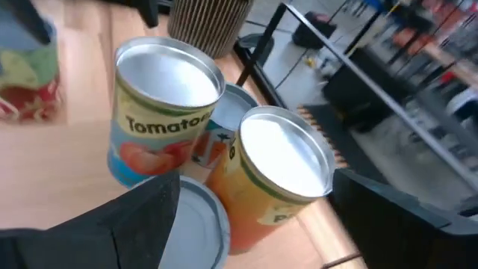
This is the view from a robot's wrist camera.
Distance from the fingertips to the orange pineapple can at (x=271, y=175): 0.025 m.
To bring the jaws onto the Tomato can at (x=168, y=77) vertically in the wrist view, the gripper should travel 0.037 m up.
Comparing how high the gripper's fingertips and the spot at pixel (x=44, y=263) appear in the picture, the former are higher.
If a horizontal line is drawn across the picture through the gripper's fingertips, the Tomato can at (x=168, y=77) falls above it.
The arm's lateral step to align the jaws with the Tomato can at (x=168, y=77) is 0.053 m left.
